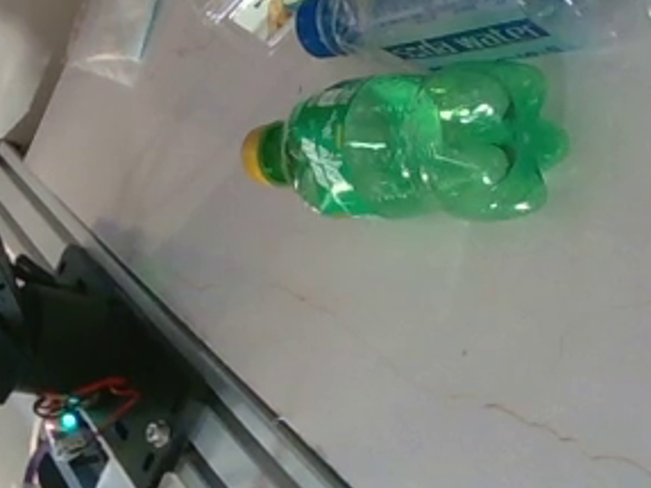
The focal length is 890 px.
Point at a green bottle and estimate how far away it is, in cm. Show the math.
Pixel: (457, 141)
Edges: (404, 76), (404, 216)
Span in pixels = 216 - 76 = 140 px
Physical span ≈ 5.7 cm
Depth = focal length × physical span / span in pixels = 890 × 5.7 / 140 = 36.2 cm
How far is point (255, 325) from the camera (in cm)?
46.1
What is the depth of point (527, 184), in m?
0.33
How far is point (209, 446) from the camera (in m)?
0.46
